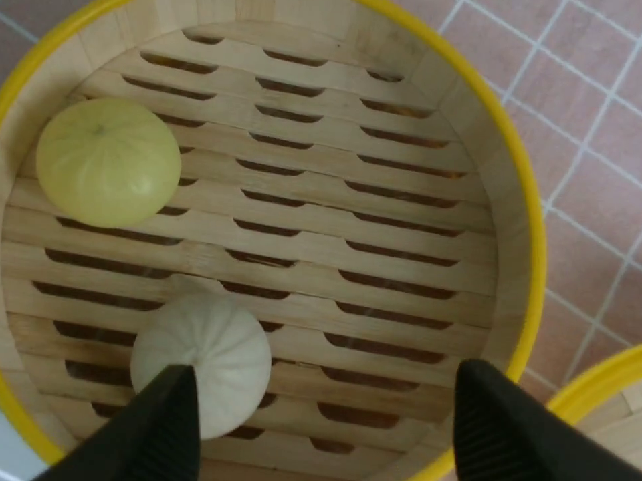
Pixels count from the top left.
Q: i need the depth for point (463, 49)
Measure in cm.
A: 34.3 cm.
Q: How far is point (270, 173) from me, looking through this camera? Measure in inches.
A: 11.0 in.
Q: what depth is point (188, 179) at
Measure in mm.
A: 273 mm.
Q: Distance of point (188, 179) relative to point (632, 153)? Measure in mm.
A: 239 mm.
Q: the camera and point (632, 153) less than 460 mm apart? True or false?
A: True.
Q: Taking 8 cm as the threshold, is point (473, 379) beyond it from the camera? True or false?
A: True.
